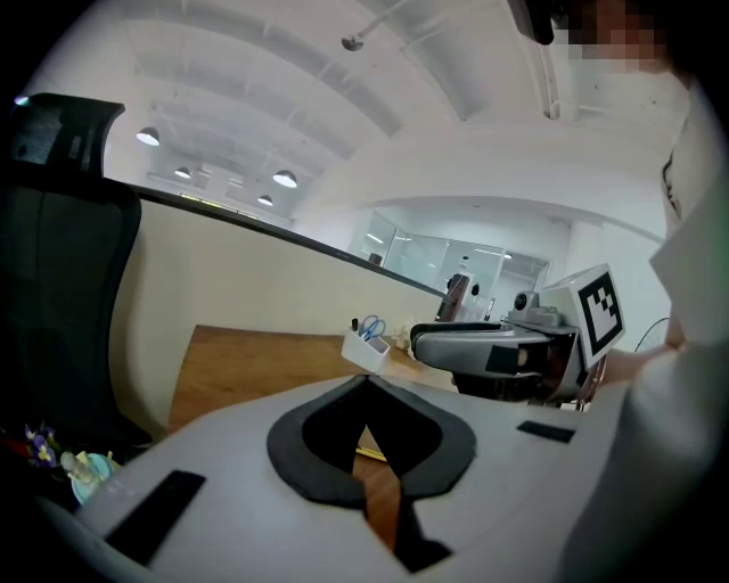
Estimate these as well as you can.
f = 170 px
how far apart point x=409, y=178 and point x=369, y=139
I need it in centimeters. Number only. 166
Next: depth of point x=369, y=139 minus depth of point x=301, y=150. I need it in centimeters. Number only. -51
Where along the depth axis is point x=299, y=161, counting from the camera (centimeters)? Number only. 377
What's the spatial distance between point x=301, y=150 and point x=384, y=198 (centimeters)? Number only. 282
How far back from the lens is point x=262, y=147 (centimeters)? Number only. 310
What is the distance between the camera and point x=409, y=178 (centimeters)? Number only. 226
